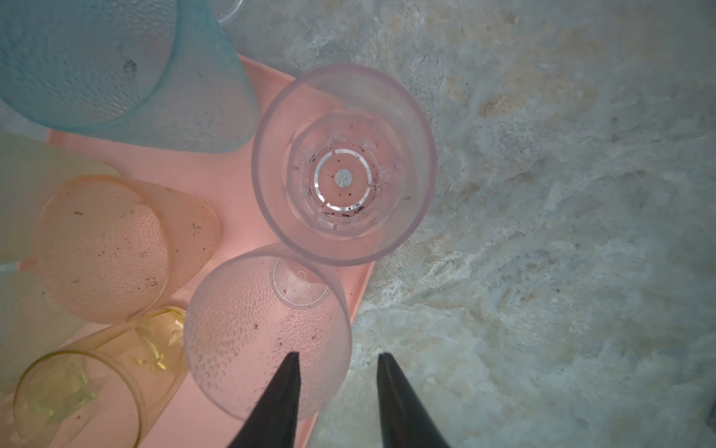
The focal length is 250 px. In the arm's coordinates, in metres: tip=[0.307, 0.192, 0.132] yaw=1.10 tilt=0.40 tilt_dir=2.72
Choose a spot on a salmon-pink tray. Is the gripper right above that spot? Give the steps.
Salmon-pink tray: pixel (212, 176)
Going straight down, the gripper lands at: (339, 277)
Gap right in the image ≈ -0.103 m
Gap up in the image ≈ 0.078 m
Image right, in the arm's axes = (cos(yaw), sin(yaw)) = (cos(1.10), sin(1.10)) = (0.454, 0.891)
Image up, in the arm's axes = (-sin(yaw), cos(yaw)) = (-0.891, 0.454)
Move = gap right × image right + gap up × image up = -0.103 × (0.454, 0.891) + 0.078 × (-0.891, 0.454) = (-0.116, -0.056) m
New position = tip + move = (0.307, 0.192) + (-0.116, -0.056) = (0.191, 0.136) m
Distance to move = √((-0.116)² + (-0.056)²) = 0.129 m
Lined up (within 0.02 m)? 0.129 ≥ 0.02, so no
